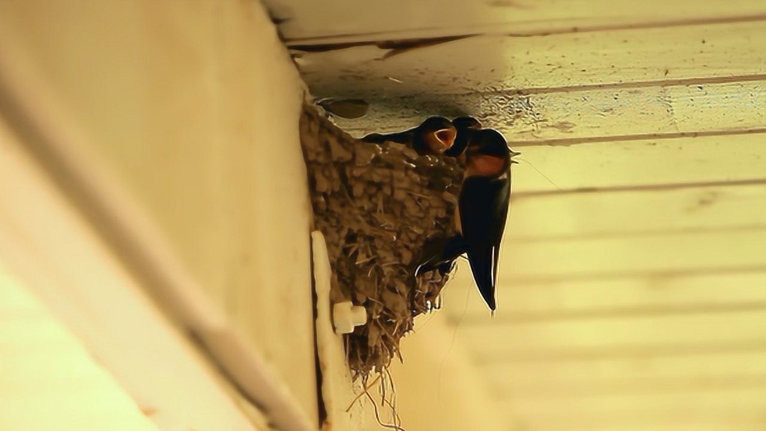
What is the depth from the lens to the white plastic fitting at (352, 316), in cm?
627.9
